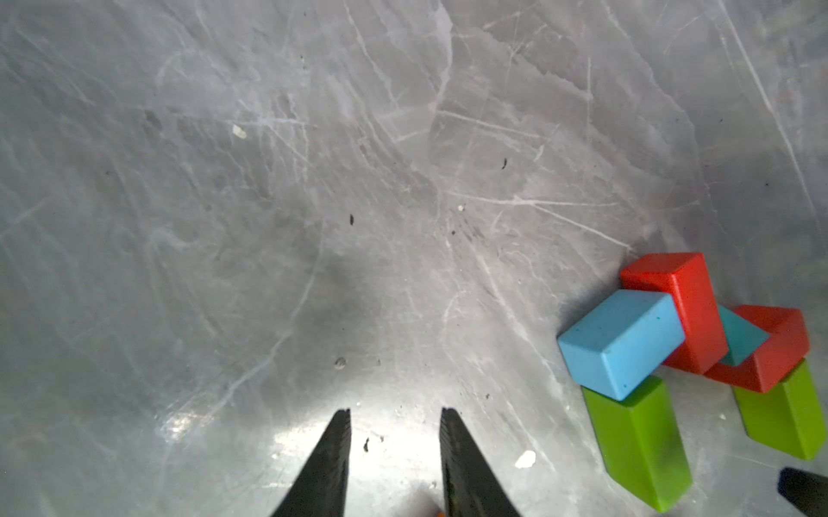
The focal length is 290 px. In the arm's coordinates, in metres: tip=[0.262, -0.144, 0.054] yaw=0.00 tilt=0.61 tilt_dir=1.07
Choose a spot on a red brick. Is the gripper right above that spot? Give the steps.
Red brick: pixel (674, 273)
Going straight down, the gripper lands at: (375, 377)
Offset right in the image ≈ 0.159 m
Offset up in the image ≈ 0.046 m
Image right, in the arm's axes = (cos(yaw), sin(yaw)) = (cos(0.00), sin(0.00)) = (1.000, 0.000)
Image up, in the arm's axes = (-sin(yaw), cos(yaw)) = (0.000, 1.000)
Move = offset right × image right + offset up × image up = 0.159 × (1.000, 0.000) + 0.046 × (0.000, 1.000) = (0.159, 0.046) m
Goal = tip + move = (0.262, -0.144) + (0.159, 0.046) = (0.421, -0.098) m
Distance to move = √(0.159² + 0.046²) = 0.166 m
Lined up (within 0.02 m)? 0.166 ≥ 0.02, so no
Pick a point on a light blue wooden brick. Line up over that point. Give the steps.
Light blue wooden brick: pixel (616, 345)
Going straight down, the gripper lands at: (375, 377)
Offset right in the image ≈ 0.117 m
Offset up in the image ≈ 0.012 m
Image right, in the arm's axes = (cos(yaw), sin(yaw)) = (cos(0.00), sin(0.00)) = (1.000, 0.000)
Image up, in the arm's axes = (-sin(yaw), cos(yaw)) = (0.000, 1.000)
Move = offset right × image right + offset up × image up = 0.117 × (1.000, 0.000) + 0.012 × (0.000, 1.000) = (0.117, 0.012) m
Goal = tip + move = (0.262, -0.144) + (0.117, 0.012) = (0.379, -0.132) m
Distance to move = √(0.117² + 0.012²) = 0.118 m
Lined up already (within 0.02 m)? 0.118 ≥ 0.02, so no
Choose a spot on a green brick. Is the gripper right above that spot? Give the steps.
Green brick: pixel (636, 429)
Going straight down, the gripper lands at: (375, 377)
Offset right in the image ≈ 0.131 m
Offset up in the image ≈ -0.030 m
Image right, in the arm's axes = (cos(yaw), sin(yaw)) = (cos(0.00), sin(0.00)) = (1.000, 0.000)
Image up, in the arm's axes = (-sin(yaw), cos(yaw)) = (0.000, 1.000)
Move = offset right × image right + offset up × image up = 0.131 × (1.000, 0.000) + (-0.030) × (0.000, 1.000) = (0.131, -0.030) m
Goal = tip + move = (0.262, -0.144) + (0.131, -0.030) = (0.393, -0.174) m
Distance to move = √(0.131² + (-0.030)²) = 0.134 m
Lined up (within 0.02 m)? 0.134 ≥ 0.02, so no
